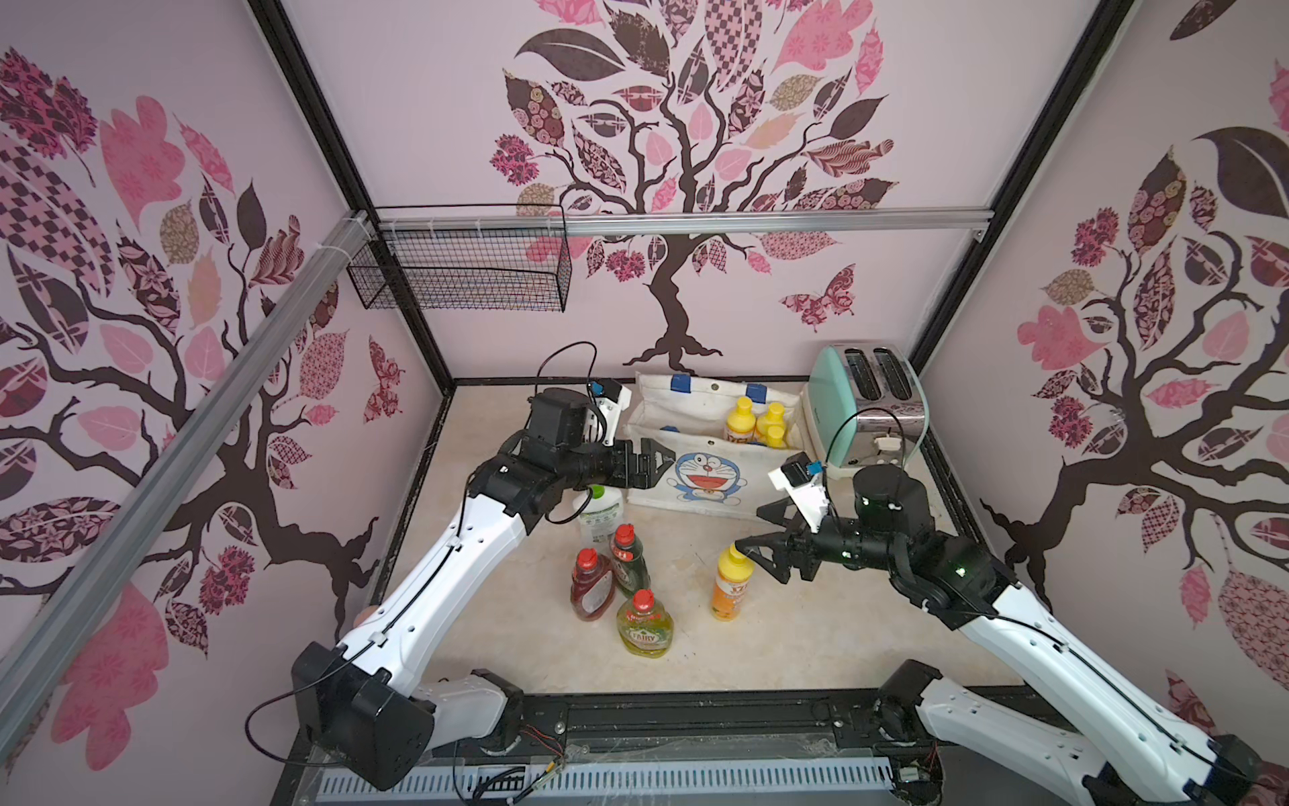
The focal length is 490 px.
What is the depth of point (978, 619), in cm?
47.0
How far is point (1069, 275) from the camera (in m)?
0.800
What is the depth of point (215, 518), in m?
0.624
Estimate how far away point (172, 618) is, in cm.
56.6
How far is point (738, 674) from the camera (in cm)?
80.7
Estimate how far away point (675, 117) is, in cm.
82.4
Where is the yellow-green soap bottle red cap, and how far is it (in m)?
(646, 625), 0.727 m
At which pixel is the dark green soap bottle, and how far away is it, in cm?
(629, 565), 78.2 cm
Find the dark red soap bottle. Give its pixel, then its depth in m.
(593, 584), 0.773 m
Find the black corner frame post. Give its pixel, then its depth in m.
(325, 125), 0.795 m
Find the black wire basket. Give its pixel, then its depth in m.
(501, 271), 0.815 m
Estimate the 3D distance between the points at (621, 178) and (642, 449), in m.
0.554
